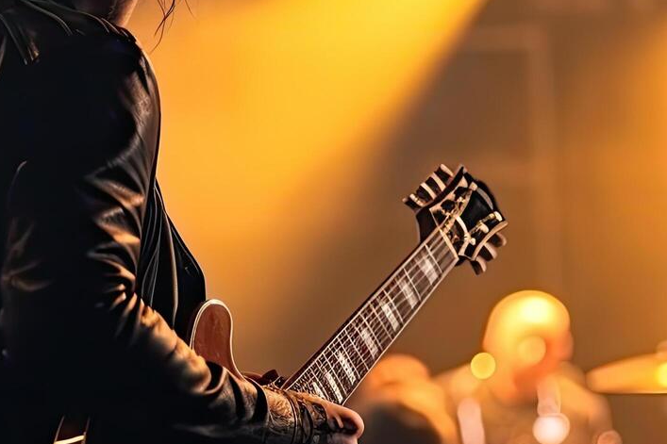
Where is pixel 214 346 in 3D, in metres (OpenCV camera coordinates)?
(-0.16, 0.17, 1.91)

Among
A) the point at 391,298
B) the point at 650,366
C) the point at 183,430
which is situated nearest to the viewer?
the point at 183,430

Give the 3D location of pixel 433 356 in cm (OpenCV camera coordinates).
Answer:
(45, 60, 649)

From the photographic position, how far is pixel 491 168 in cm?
642

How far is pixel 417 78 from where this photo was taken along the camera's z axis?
6.30 m

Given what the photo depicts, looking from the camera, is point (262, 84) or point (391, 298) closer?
point (391, 298)

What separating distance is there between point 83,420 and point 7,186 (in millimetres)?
286

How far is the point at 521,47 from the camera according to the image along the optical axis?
6.42 metres

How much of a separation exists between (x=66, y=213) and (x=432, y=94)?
4.85 m

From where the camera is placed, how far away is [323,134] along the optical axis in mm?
6225

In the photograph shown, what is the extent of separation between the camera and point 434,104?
6.35m

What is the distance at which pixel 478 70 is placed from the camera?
6375 mm

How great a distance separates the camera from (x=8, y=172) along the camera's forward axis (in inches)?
63.8

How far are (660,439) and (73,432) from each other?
5239 mm

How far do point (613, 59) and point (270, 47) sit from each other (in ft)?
5.05

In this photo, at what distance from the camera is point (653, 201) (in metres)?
6.64

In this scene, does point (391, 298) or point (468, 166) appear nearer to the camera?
point (391, 298)

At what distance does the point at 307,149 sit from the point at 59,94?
4.59 m

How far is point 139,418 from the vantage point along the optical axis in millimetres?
1688

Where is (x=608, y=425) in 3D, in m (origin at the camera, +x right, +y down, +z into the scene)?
(1.20, 0.89, 6.39)

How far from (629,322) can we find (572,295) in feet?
1.14

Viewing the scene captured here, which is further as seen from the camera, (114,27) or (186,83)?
(186,83)

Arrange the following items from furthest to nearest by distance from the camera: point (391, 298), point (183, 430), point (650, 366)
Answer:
point (650, 366) → point (391, 298) → point (183, 430)
